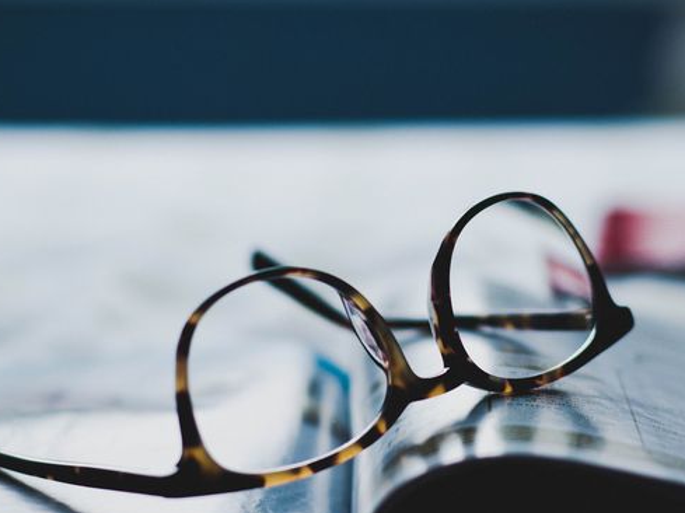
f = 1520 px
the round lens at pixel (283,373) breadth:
49 mm
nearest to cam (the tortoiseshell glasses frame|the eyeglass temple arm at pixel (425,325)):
the tortoiseshell glasses frame
